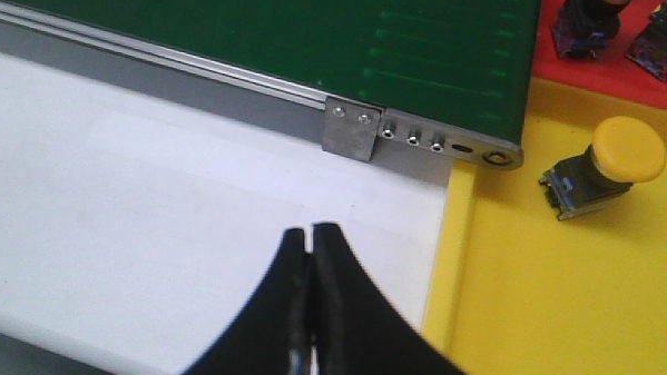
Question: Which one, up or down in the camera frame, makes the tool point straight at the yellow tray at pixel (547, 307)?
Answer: down

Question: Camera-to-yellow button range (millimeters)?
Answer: 292

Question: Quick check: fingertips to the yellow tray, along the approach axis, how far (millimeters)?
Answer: 170

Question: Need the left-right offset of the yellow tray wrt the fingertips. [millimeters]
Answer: 137 to the right

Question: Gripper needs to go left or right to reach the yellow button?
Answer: right

